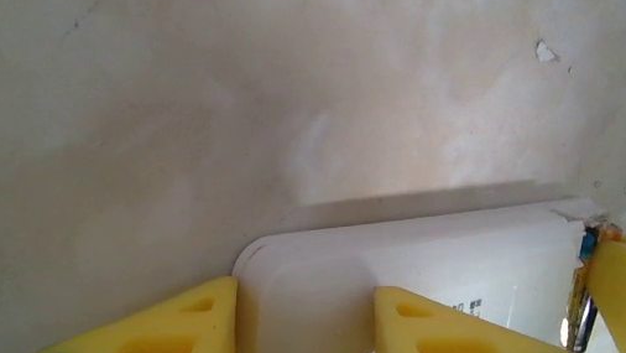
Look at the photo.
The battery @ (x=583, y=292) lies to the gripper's right.
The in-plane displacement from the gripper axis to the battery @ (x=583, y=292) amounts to 81 mm to the right and 32 mm down.
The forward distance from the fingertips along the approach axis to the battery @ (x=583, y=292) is 37 mm.
